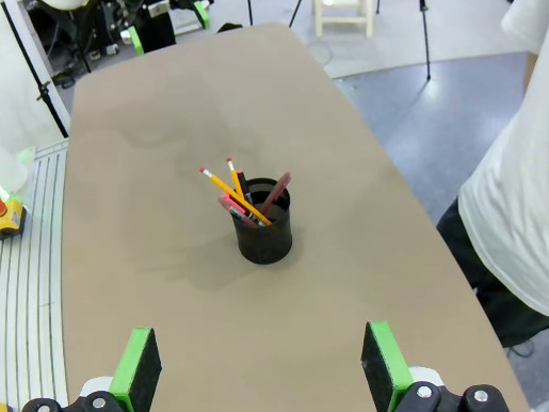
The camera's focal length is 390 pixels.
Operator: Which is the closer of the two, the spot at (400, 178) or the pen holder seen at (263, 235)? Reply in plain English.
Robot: The pen holder seen at (263, 235).
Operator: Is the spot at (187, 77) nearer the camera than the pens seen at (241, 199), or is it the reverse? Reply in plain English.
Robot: It's the pens seen at (241, 199).
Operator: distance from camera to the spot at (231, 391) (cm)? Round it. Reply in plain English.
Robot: 45 centimetres.
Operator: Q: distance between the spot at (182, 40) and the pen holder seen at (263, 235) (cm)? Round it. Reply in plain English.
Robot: Straight line: 279 centimetres.
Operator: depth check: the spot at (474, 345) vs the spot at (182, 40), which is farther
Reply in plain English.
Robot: That would be the spot at (182, 40).
